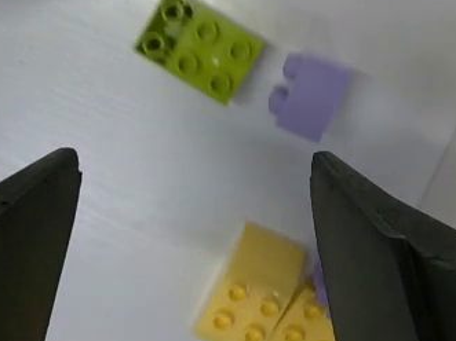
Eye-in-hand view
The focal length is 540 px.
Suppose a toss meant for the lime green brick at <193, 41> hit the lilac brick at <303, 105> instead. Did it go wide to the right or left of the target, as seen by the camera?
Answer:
right
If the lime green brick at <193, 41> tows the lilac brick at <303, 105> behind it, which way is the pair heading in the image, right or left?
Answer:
left
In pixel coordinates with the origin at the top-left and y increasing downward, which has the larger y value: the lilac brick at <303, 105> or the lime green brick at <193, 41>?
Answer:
the lilac brick
